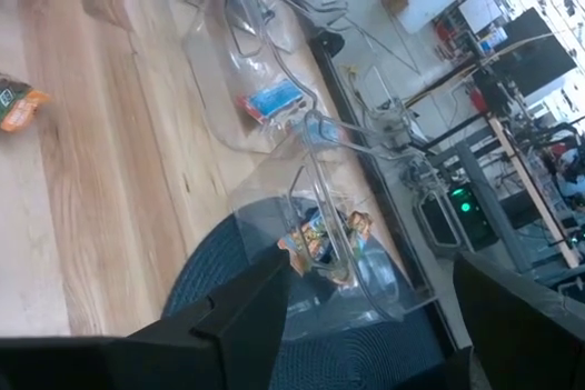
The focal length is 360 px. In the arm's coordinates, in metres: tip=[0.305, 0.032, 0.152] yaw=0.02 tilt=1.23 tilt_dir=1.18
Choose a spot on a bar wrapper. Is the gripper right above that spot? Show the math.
Bar wrapper: at (12, 100)
Spot straight below the gripper: (122, 366)
Error right in the image ≈ -0.114 m
Error up in the image ≈ 0.125 m
Image right, in the arm's axes = (cos(yaw), sin(yaw)) = (cos(0.02), sin(0.02)) = (1.000, 0.020)
Image up, in the arm's axes = (-sin(yaw), cos(yaw)) = (-0.020, 1.000)
Move = error right × image right + error up × image up = -0.114 × (1.000, 0.020) + 0.125 × (-0.020, 1.000) = (-0.117, 0.123) m
Goal = tip + move = (0.305, 0.032) + (-0.117, 0.123) = (0.188, 0.155) m
Distance to move = √((-0.117)² + 0.123²) = 0.170 m
Lined up (within 0.02 m)? 0.170 ≥ 0.02, so no
